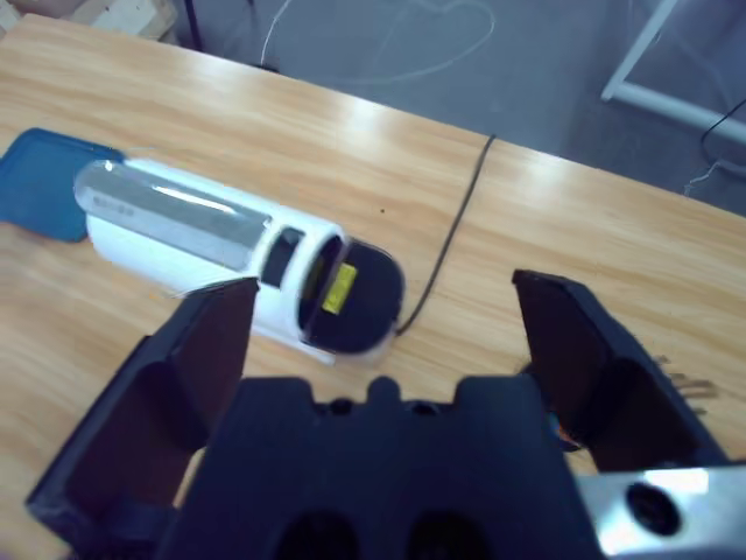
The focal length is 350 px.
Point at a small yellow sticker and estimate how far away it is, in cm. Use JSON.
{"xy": [339, 288], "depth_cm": 30.4}
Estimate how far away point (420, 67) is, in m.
1.624
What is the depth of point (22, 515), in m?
0.406
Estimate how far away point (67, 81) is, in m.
0.619
